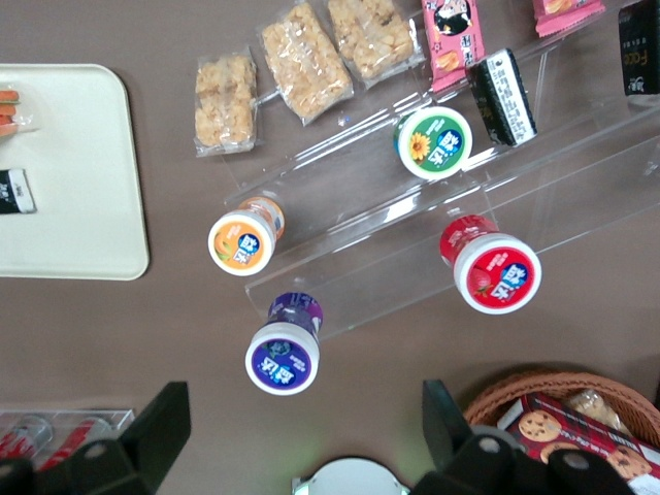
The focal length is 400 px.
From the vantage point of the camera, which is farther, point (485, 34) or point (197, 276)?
point (197, 276)

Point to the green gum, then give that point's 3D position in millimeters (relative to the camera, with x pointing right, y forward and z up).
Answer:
[433,142], at (75, 302, 80)

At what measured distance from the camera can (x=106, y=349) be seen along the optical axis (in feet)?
1.882

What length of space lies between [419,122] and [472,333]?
337 mm

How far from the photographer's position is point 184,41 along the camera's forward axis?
44.8cm

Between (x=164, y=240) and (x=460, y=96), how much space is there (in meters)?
0.402

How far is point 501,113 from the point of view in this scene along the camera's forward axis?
0.321 metres

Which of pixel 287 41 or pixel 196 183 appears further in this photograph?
pixel 196 183

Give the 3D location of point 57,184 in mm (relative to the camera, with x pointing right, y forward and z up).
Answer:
(-355, 504, 82)

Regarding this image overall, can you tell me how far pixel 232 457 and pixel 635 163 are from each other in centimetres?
68.5

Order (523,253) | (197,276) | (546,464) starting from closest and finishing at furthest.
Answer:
1. (546,464)
2. (523,253)
3. (197,276)

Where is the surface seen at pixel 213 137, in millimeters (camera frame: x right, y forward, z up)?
(-128, 421, 117)

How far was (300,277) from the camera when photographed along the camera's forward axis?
0.369m

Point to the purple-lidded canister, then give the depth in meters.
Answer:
[284,358], 0.295 meters

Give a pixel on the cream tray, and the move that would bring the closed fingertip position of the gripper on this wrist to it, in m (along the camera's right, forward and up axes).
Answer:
[62,155], offset (-0.331, 0.337, 0.170)

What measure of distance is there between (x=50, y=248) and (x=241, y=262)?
0.359m

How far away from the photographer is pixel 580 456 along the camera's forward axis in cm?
9.0

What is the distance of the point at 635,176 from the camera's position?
0.461m

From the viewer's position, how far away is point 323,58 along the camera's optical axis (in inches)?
15.89

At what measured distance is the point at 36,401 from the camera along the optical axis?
0.609m
